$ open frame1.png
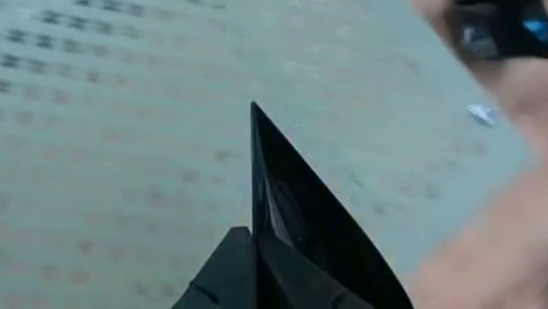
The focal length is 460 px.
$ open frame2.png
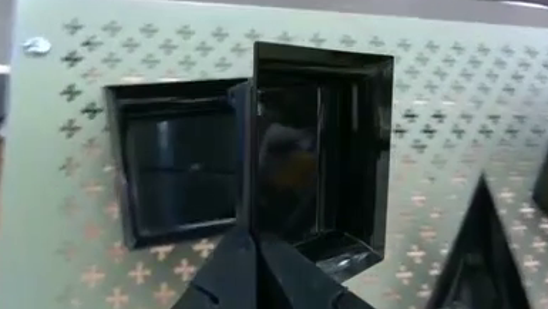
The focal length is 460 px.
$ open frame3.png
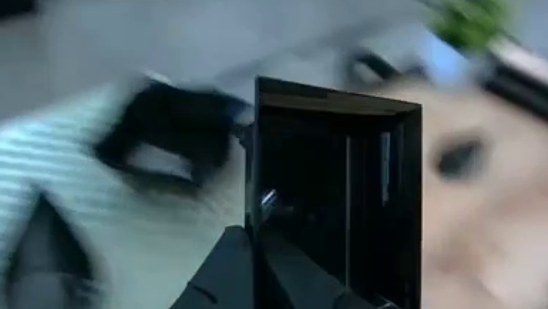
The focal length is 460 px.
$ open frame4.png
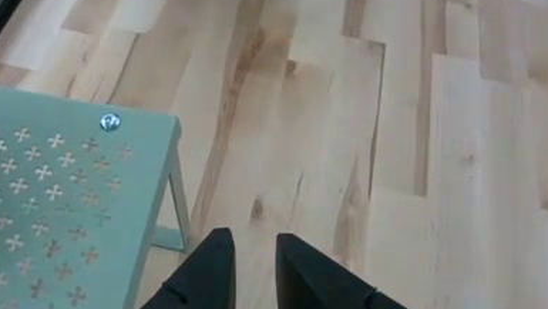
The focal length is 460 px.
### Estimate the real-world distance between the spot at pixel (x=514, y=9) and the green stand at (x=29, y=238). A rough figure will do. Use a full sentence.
Measured point to point, the spot at pixel (x=514, y=9) and the green stand at (x=29, y=238) are 50 cm apart.

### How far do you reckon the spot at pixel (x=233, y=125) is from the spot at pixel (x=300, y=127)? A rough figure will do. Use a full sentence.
Measured point to point, the spot at pixel (x=233, y=125) and the spot at pixel (x=300, y=127) are 6 cm apart.

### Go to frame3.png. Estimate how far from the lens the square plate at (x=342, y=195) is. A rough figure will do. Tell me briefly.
The square plate at (x=342, y=195) sits 14 cm from the camera.

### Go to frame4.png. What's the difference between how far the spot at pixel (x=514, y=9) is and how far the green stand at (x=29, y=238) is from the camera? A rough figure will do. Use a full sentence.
Depth-wise, the spot at pixel (x=514, y=9) exceeds the green stand at (x=29, y=238) by 33 cm.

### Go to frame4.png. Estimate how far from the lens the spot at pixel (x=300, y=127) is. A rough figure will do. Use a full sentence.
From where the picture was taken, the spot at pixel (x=300, y=127) is about 40 cm away.

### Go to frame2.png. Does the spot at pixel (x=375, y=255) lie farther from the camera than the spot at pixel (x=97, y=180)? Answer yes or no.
no

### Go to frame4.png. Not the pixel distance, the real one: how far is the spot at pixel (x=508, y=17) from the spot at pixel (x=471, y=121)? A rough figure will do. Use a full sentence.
A string stretched from the spot at pixel (x=508, y=17) to the spot at pixel (x=471, y=121) would measure 14 cm.

